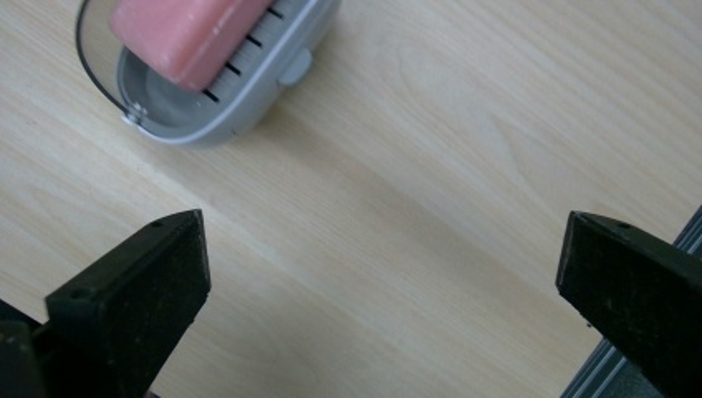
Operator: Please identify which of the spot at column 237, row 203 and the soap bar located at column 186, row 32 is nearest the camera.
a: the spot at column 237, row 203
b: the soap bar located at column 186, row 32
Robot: b: the soap bar located at column 186, row 32
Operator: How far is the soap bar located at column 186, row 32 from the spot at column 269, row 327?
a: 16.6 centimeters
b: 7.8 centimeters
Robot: a: 16.6 centimeters
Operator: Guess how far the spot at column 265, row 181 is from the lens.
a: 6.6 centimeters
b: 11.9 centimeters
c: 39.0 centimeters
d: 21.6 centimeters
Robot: d: 21.6 centimeters
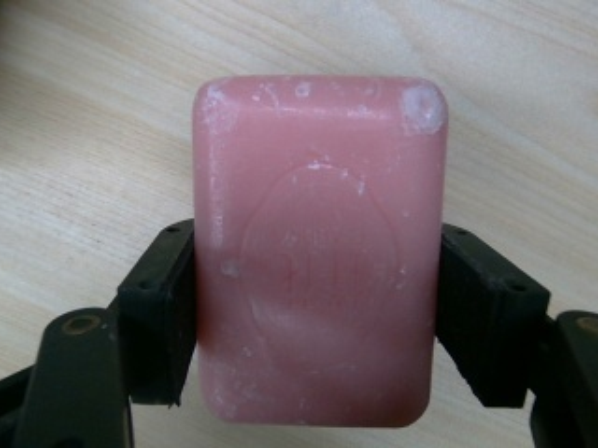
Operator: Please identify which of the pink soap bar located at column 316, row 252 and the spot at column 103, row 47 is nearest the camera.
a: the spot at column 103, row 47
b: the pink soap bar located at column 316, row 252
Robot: b: the pink soap bar located at column 316, row 252
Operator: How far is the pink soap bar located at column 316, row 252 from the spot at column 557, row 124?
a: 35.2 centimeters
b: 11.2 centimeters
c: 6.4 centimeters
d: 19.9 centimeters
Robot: b: 11.2 centimeters
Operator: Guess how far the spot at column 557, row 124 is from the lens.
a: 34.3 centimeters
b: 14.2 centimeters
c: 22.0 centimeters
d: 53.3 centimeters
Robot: b: 14.2 centimeters
